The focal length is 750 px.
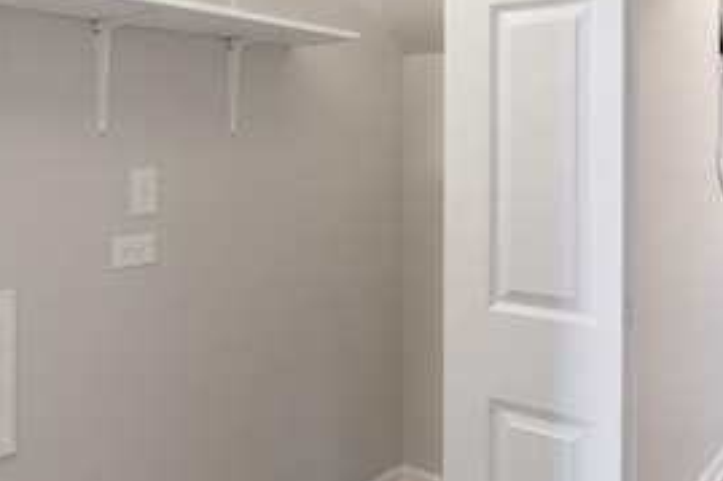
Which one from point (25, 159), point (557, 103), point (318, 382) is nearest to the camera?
point (557, 103)

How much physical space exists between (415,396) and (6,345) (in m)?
1.59

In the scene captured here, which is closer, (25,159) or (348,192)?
(25,159)

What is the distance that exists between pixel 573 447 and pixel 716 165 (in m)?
1.79

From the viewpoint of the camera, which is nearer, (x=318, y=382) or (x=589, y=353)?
(x=589, y=353)

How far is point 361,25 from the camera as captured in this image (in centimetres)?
262

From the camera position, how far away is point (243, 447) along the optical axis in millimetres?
2450

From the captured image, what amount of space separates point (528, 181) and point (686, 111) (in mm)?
1335

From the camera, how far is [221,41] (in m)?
2.21

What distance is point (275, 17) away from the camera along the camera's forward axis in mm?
2224

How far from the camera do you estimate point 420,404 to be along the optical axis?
9.79ft

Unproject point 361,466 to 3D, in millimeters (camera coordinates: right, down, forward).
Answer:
(10, 817, 2889)

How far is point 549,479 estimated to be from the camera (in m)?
1.54

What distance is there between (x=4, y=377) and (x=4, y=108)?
63cm

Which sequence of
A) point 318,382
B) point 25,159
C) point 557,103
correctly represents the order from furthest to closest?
point 318,382
point 25,159
point 557,103

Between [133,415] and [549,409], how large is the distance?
1.18m

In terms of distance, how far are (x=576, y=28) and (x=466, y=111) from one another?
297mm

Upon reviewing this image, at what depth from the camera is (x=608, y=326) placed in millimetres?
1407

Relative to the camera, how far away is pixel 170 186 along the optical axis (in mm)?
2148

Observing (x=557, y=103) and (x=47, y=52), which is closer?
(x=557, y=103)

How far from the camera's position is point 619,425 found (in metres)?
1.41

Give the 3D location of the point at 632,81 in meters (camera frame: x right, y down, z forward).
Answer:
(0.51, -0.30, 1.36)

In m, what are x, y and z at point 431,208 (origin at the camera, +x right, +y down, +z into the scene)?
(0.27, -0.13, 2.86)
